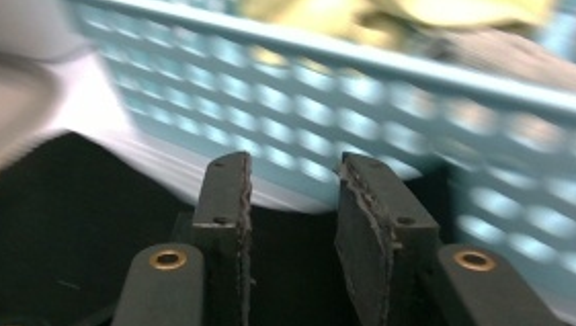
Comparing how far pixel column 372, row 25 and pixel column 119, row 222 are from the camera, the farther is pixel column 372, row 25.
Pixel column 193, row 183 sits 196 millimetres from the camera.
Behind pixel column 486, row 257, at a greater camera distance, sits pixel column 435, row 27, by 161 millimetres.
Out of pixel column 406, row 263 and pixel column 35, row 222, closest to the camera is pixel column 406, row 263.
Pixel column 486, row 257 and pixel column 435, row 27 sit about 187 millimetres from each other.
